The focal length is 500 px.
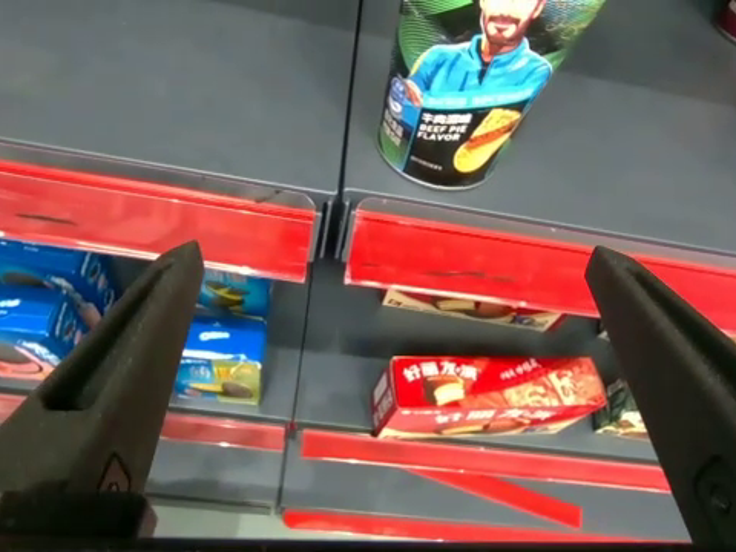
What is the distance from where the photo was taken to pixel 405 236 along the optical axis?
24.9 centimetres

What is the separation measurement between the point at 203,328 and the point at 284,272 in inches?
10.15

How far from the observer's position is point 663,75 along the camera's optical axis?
1.085ft

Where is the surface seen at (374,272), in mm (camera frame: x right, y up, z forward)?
(3, 2, 259)

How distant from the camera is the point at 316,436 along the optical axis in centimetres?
58.6

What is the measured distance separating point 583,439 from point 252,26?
601 mm

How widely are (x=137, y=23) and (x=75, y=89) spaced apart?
0.06m

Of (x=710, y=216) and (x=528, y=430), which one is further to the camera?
(x=528, y=430)

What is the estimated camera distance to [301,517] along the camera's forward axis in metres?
0.85

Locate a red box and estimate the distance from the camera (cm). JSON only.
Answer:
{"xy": [489, 393], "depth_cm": 52.5}

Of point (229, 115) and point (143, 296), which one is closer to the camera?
point (143, 296)

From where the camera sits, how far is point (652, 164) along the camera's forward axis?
0.937ft

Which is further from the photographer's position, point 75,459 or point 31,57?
point 31,57

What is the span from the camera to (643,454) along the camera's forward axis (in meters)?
0.64

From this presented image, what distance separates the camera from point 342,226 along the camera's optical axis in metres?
0.25

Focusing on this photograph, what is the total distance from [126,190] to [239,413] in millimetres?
403

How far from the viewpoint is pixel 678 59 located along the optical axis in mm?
344

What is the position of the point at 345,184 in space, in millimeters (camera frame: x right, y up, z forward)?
(-11, 44, 245)
